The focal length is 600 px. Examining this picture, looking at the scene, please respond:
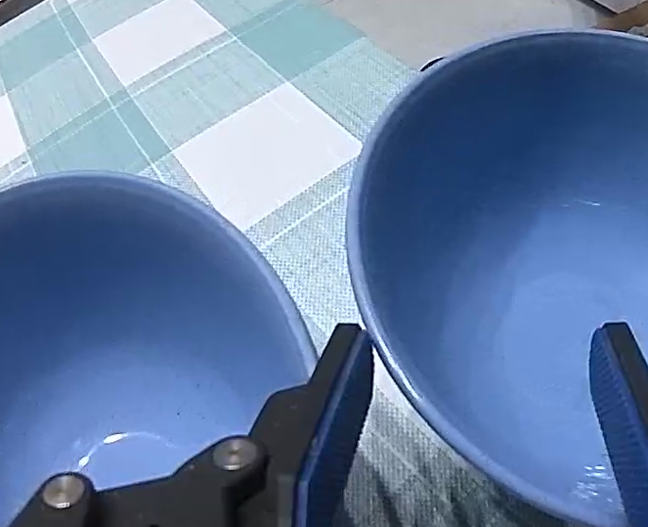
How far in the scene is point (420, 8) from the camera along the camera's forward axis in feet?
3.57

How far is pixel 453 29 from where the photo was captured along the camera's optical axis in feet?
3.41

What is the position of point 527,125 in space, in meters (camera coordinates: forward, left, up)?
(0.205, -0.073, 0.050)

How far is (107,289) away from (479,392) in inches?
4.98

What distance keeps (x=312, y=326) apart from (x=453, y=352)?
71 mm

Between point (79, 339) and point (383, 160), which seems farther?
point (79, 339)

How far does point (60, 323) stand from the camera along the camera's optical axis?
199mm

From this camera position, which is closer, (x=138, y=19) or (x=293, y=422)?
(x=293, y=422)

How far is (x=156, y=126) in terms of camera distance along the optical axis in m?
0.33

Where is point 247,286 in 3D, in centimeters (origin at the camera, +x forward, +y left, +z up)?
(15.6, 2.0, -0.6)

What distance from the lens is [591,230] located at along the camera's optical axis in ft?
0.71

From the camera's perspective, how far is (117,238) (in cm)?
18.0

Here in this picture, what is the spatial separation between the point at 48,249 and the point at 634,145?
213mm

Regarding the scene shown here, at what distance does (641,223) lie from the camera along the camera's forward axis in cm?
20.9

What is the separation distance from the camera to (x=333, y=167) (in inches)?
11.39

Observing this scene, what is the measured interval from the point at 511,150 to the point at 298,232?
105 millimetres

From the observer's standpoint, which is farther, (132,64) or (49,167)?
(132,64)
